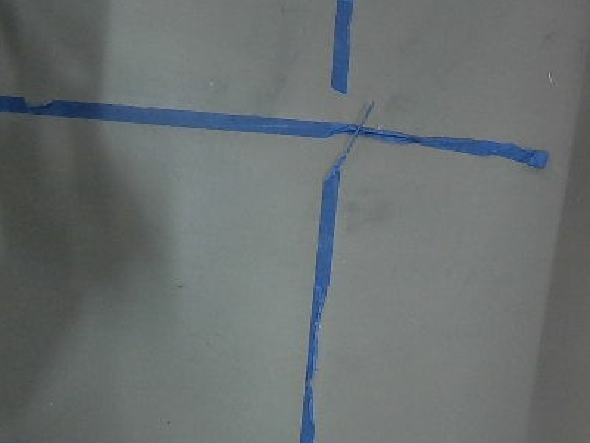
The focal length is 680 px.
What is the direct line distance between point [437, 287] and point [311, 121]?
(A) 8 inches
(B) 5 inches
(C) 4 inches
Answer:
B
Please report the distance between the lens and point [549, 189].
(A) 2 inches
(B) 9 inches
(C) 5 inches
(D) 17 inches
Answer:
D
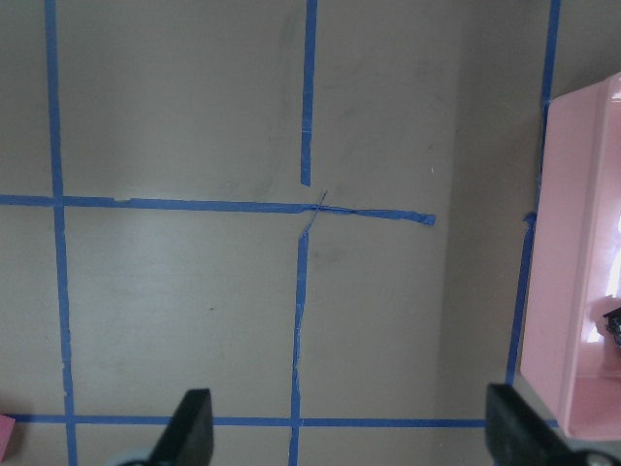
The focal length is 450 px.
What is the direct line distance between point [21, 223] and point [494, 414]?
(A) 18 inches
(B) 4 inches
(C) 9 inches
Answer:
A
Please report the distance between the lens and point [28, 233].
(A) 84 inches
(B) 50 inches
(C) 30 inches
(D) 18 inches
Answer:
D
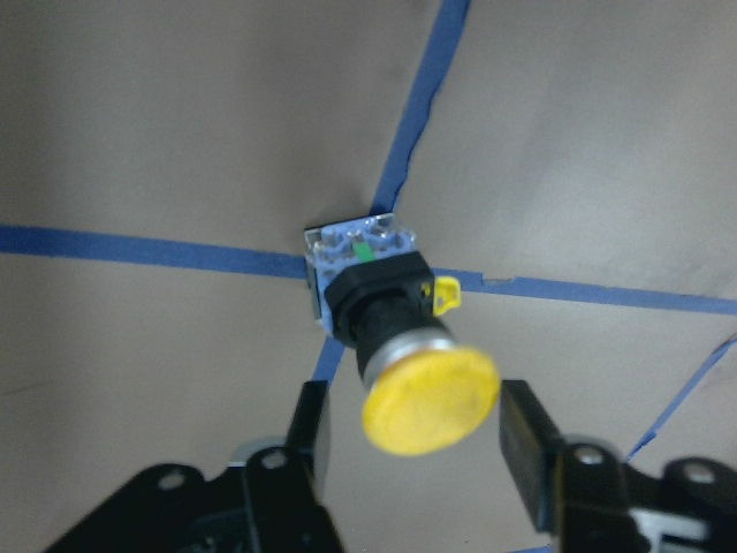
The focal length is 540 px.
What is the direct line distance between point [492, 25] and point [496, 243]?
(A) 24 inches
(B) 12 inches
(C) 3 inches
(D) 6 inches
Answer:
C
Please report the distance between the lens and point [660, 107].
(A) 4 inches
(B) 8 inches
(C) 2 inches
Answer:
B
